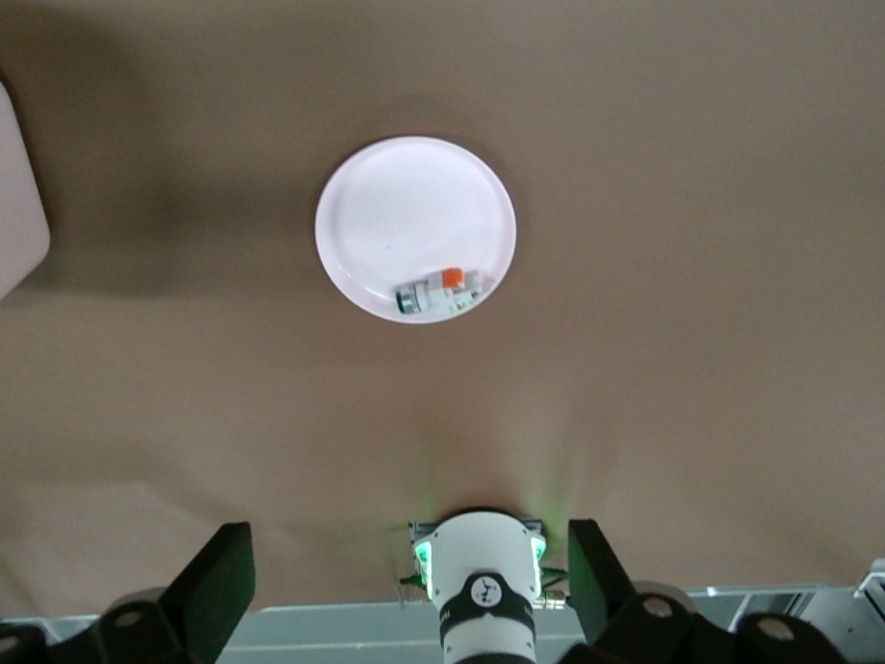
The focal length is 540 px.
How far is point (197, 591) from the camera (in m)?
0.12
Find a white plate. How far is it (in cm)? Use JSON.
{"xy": [412, 208], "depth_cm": 49.1}
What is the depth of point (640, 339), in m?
0.58
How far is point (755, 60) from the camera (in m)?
0.43
